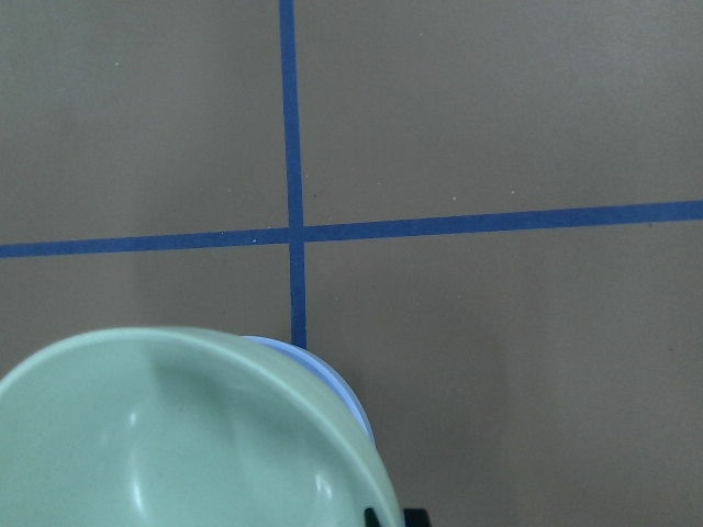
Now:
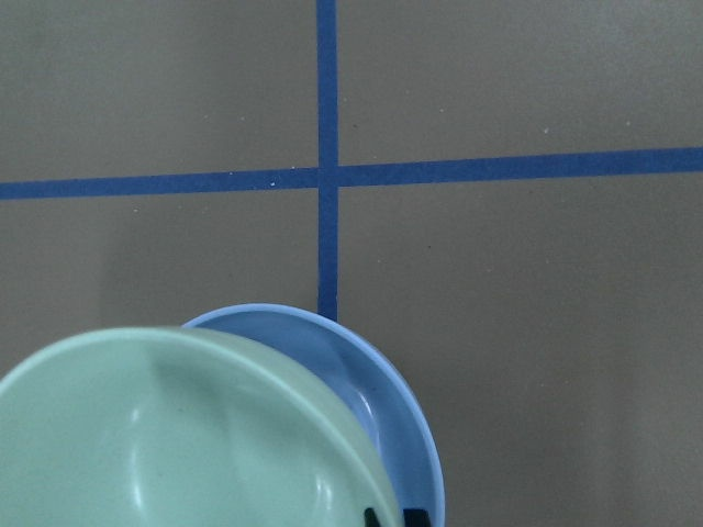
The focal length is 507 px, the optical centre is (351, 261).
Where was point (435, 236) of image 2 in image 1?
[377, 279]
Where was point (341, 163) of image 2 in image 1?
[305, 224]
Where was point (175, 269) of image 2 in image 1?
[180, 308]
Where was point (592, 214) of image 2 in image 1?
[490, 260]
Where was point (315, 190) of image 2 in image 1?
[286, 245]
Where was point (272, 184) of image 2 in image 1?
[254, 241]
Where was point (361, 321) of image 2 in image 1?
[324, 345]
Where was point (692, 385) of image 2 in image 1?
[566, 386]
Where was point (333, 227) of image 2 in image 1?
[300, 273]
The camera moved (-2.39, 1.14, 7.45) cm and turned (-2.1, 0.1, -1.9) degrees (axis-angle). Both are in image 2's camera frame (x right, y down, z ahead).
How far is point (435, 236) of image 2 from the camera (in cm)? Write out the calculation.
In image 1: (377, 279)
Lens distortion: small
With the camera's turn undone = (377, 279) rotated by (2.1, -0.1, 1.9) degrees = (376, 261)
Shift in x = 376 - 435 = -59 px
Pixels from centre = 376 - 351 = 25 px
Depth = (focal length × move right - pixels from centre × move ahead) / shift = (507 × (-2.39) - 25 × 7.45) / (-59) = (-1211.73 - 186.25) / (-59) = -1397.98 / (-59) = 23.7 cm
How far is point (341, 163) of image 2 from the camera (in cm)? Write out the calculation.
In image 1: (305, 224)
Lens distortion: small
With the camera's turn undone = (305, 224) rotated by (2.1, -0.1, 1.9) degrees = (306, 204)
Shift in y = 204 - 163 = 41 px
Pixels from centre = 204 - 261 = -57 px
Depth = (focal length × move down - pixels from centre × move ahead) / shift = (507 × 1.14 - (-57) × 7.45) / 41 = (577.98 - (-424.65)) / 41 = 1002.63 / 41 = 24.5 cm
